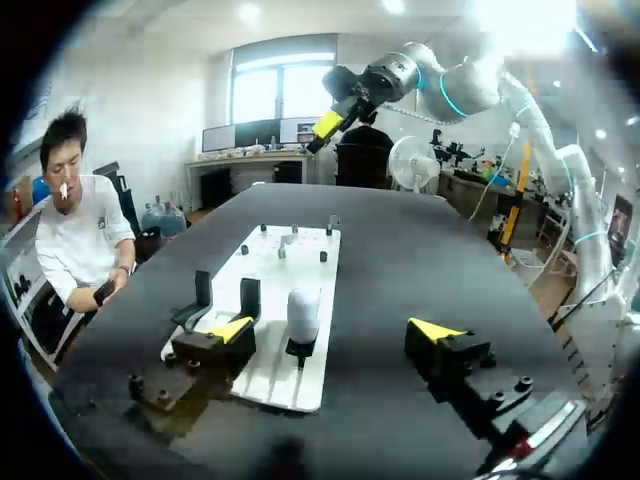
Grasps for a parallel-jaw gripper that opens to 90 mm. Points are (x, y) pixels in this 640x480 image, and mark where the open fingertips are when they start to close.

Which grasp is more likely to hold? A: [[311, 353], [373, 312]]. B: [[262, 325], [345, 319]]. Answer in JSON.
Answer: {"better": "B", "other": "misses"}

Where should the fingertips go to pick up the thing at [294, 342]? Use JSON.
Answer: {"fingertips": [[282, 345], [322, 305]]}

